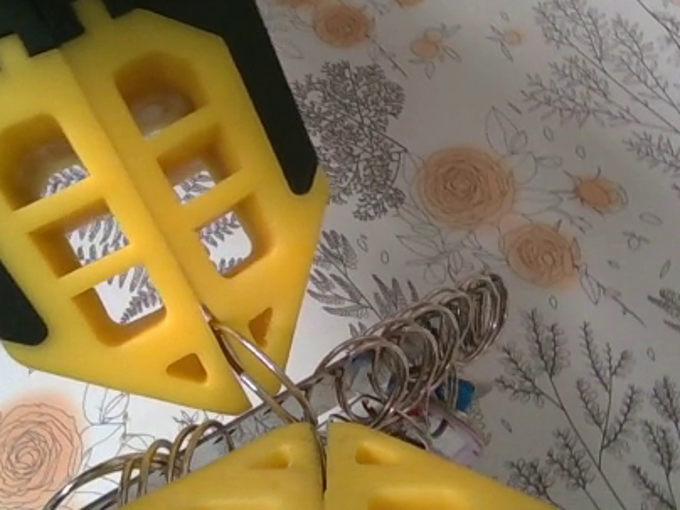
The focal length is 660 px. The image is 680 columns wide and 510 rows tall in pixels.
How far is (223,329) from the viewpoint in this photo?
10.0cm

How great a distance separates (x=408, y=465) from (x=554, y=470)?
0.169 m

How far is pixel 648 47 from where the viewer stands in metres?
0.308

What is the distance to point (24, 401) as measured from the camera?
240 millimetres

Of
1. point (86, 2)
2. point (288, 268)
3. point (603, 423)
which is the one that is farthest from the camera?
point (603, 423)

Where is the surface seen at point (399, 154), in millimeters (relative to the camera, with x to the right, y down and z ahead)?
(26, -44, 284)

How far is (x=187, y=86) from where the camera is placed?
0.093 metres

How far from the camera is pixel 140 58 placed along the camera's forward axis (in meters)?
0.086

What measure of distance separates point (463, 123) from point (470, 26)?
0.197 ft

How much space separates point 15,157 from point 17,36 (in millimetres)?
17

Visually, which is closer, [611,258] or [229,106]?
[229,106]

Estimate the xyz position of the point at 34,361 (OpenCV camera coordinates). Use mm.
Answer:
(-43, 15, 92)

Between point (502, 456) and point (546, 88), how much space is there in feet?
0.540

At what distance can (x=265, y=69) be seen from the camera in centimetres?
9.3

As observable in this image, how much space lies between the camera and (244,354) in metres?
0.103

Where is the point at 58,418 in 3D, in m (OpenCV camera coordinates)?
(-0.102, 0.059, 0.237)

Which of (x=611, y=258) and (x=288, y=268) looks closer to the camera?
(x=288, y=268)

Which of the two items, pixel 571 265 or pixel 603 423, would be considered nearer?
pixel 603 423

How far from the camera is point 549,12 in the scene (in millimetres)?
319

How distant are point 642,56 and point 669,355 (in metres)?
0.145

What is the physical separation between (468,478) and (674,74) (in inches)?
11.27

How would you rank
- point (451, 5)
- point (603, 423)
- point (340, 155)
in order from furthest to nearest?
1. point (451, 5)
2. point (340, 155)
3. point (603, 423)

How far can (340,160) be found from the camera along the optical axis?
283 millimetres
